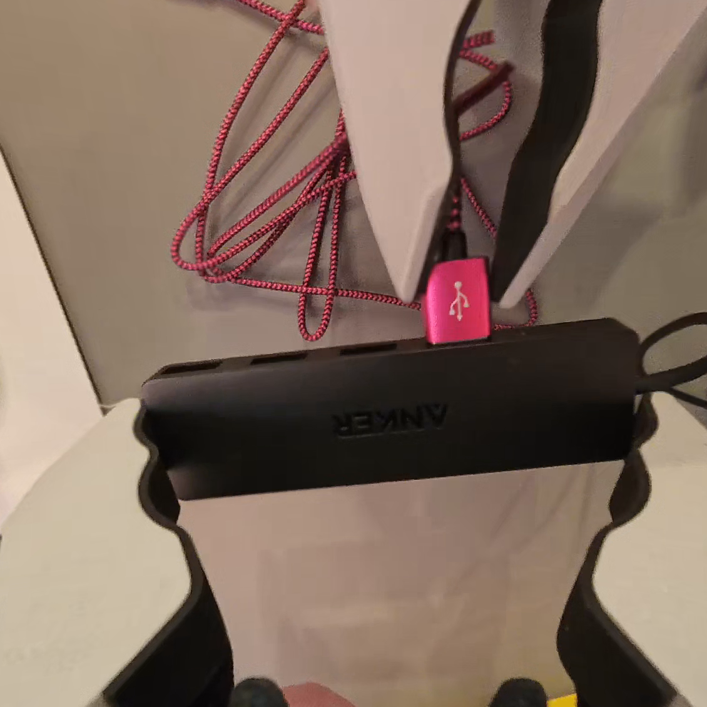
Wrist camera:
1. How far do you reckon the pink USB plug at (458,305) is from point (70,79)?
About 24 centimeters
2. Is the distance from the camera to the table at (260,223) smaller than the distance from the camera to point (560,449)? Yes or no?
No
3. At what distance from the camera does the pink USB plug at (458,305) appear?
About 10 centimeters
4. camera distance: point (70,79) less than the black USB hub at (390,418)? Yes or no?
No
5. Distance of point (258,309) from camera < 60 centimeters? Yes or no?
Yes
